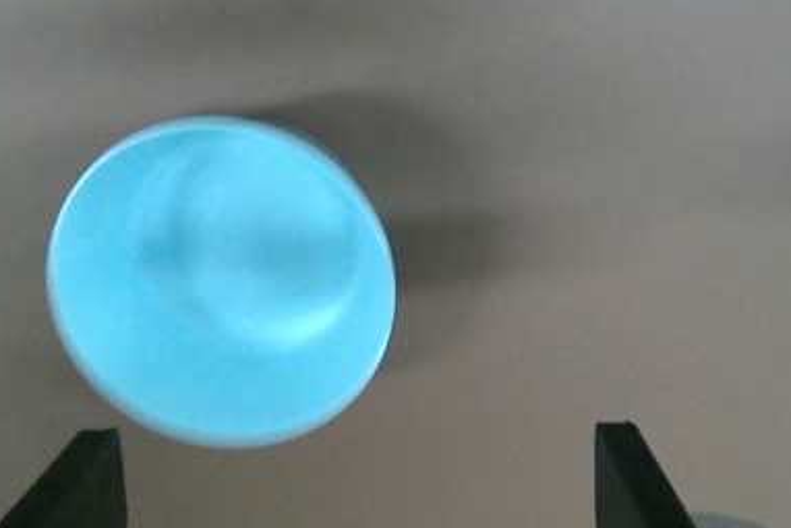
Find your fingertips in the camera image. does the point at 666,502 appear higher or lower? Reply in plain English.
The point at 666,502 is lower in the camera image.
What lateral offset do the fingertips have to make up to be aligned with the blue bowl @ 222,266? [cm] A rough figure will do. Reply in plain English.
With respect to the gripper tips, the lateral displacement of the blue bowl @ 222,266 is 6 centimetres left.
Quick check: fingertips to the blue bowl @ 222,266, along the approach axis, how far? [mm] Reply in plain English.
The remaining forward travel before the fingers are even with the blue bowl @ 222,266 is 156 millimetres.
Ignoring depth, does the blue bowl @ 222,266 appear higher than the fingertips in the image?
Yes.
